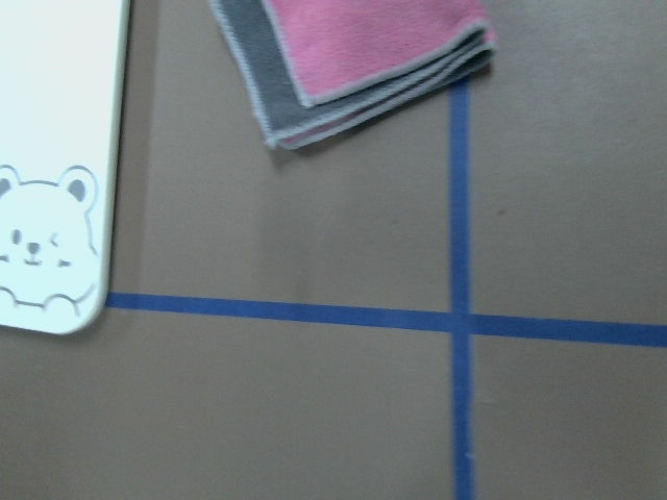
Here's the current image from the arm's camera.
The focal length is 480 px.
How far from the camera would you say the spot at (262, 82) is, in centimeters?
27.7
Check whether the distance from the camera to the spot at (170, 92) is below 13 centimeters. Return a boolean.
false
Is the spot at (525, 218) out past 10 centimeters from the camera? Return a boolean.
true
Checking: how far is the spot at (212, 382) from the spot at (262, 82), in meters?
0.179
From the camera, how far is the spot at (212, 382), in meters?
0.286
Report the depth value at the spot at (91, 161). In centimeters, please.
32.4
